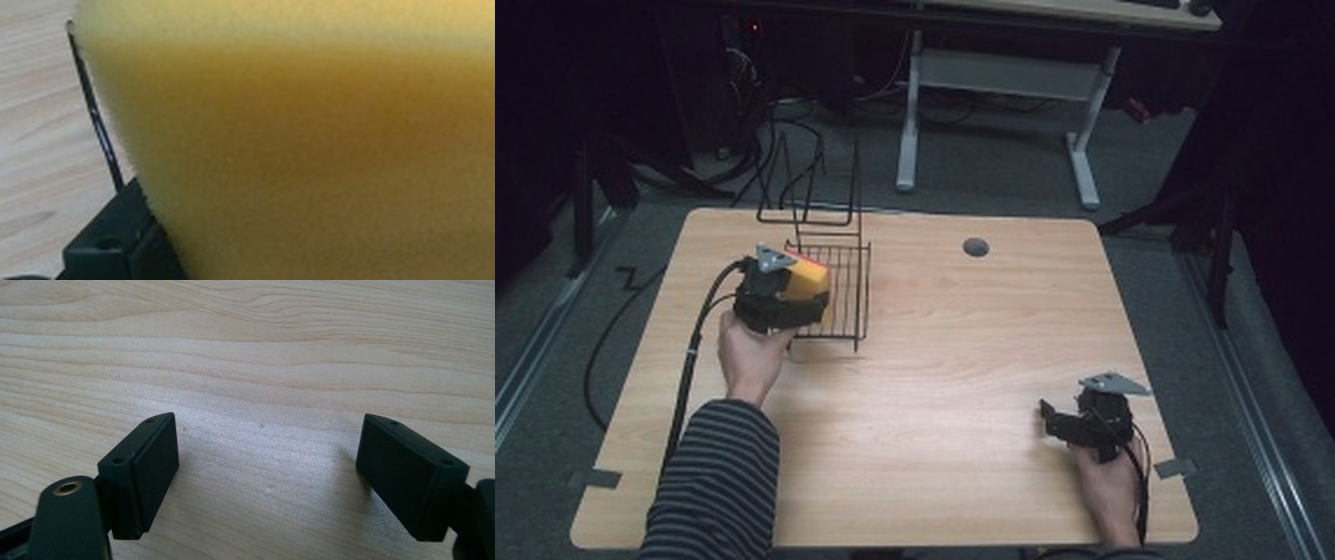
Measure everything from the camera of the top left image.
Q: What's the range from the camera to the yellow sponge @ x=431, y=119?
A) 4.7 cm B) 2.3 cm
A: A) 4.7 cm
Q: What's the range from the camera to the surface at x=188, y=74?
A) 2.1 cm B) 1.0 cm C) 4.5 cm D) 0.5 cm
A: C) 4.5 cm
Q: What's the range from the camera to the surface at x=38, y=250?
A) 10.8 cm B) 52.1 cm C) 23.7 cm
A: C) 23.7 cm
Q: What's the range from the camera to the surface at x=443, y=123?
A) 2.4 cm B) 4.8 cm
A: B) 4.8 cm
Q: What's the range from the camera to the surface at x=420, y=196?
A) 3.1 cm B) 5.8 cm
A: B) 5.8 cm
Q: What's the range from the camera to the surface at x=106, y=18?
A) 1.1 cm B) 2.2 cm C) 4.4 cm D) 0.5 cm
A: C) 4.4 cm
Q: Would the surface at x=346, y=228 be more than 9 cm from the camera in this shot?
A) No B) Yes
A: A) No
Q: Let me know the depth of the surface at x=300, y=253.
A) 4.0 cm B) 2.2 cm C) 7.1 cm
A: C) 7.1 cm
